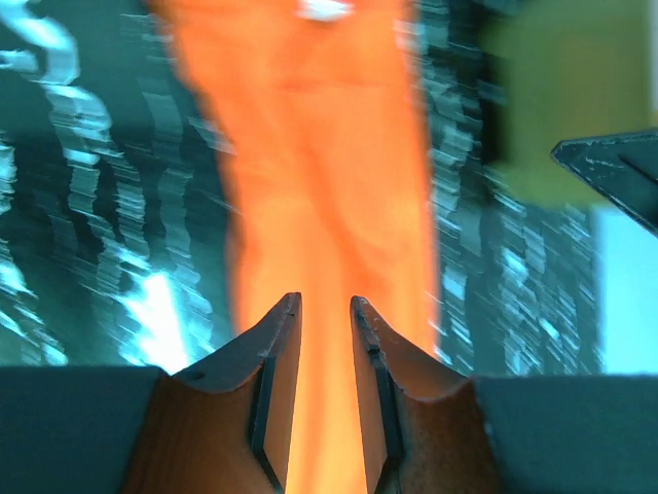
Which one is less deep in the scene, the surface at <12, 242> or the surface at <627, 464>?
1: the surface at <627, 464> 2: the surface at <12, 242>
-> 1
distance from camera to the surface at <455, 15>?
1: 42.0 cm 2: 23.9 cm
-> 1
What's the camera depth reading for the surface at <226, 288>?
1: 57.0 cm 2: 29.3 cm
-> 2
